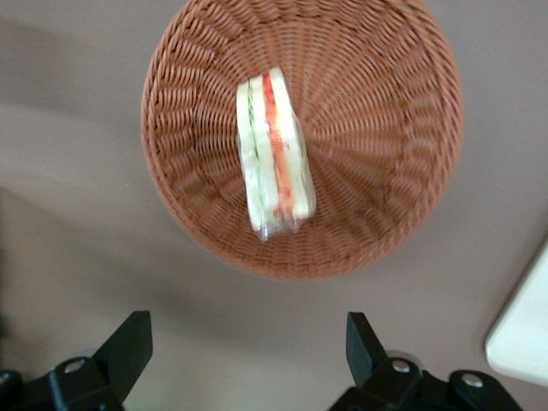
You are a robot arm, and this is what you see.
In this photo, of the sandwich at pixel (274, 154) and the spot at pixel (263, 63), the more distant one is the spot at pixel (263, 63).
From the look of it, the spot at pixel (491, 185) is 0.35 m from the camera.
Of the spot at pixel (309, 382) and the spot at pixel (204, 115), the lower depth value goes to the spot at pixel (204, 115).
Measured from the camera, the closer of the spot at pixel (31, 156) and the spot at pixel (372, 71) is the spot at pixel (372, 71).
The camera is separated from the spot at pixel (223, 85) by 0.34 m.
